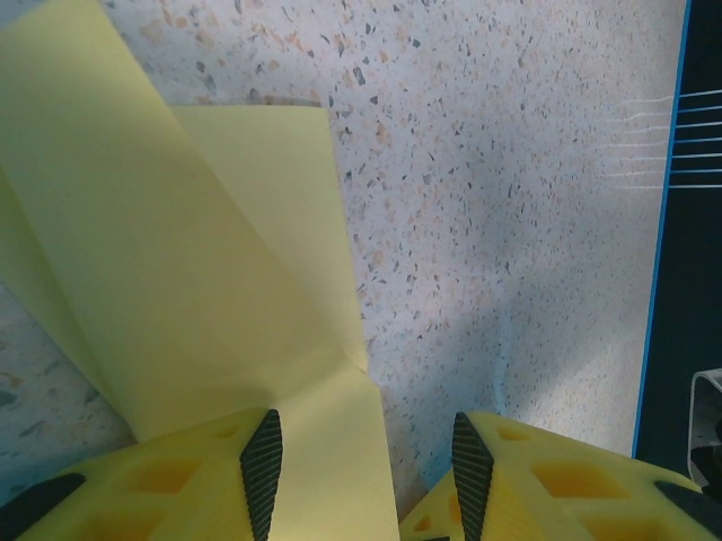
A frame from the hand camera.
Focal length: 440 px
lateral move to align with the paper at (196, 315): left: 3.2 centimeters
